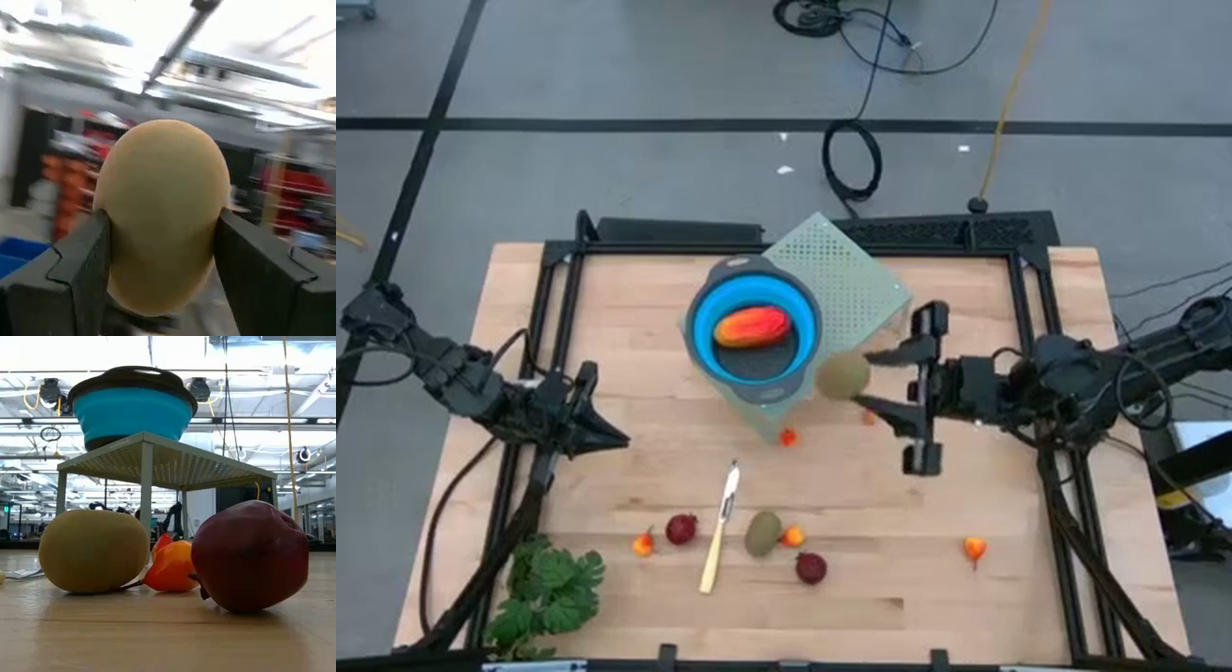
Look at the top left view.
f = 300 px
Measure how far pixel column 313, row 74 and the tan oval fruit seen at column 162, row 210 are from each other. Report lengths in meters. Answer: Around 4.900 m, point to point.
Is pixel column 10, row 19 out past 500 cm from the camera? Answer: no
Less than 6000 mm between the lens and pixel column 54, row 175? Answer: yes
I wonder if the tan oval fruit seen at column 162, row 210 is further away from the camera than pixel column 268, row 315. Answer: yes
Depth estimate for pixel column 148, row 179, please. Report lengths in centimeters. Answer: Somewhere near 9.7 cm.
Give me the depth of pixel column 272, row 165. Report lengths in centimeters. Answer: 516.2 cm, roughly.
